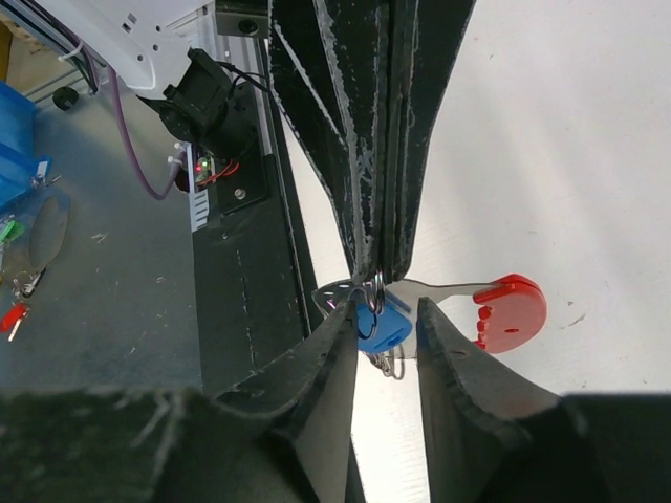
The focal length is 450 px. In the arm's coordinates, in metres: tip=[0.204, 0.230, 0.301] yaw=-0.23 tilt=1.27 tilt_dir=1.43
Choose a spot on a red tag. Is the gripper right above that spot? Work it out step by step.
Red tag: pixel (515, 304)
Where the gripper would land: (386, 309)
Offset right in the picture: about 0.040 m
Offset up in the picture: about 0.009 m
Picture right, in the arm's axes = (cos(yaw), sin(yaw)) = (cos(-0.23), sin(-0.23)) = (0.974, -0.228)
Picture up, in the arm's axes = (-sin(yaw), cos(yaw)) = (0.228, 0.974)
Move = offset right * picture right + offset up * picture up = 0.040 * (0.974, -0.228) + 0.009 * (0.228, 0.974) = (0.041, 0.000) m
Goal = tip + move = (0.204, 0.230) + (0.041, 0.000) = (0.245, 0.230) m
Distance to move = sqrt(0.041^2 + 0.000^2) = 0.041 m
Lined up (within 0.02 m)? 0.041 >= 0.02, so no
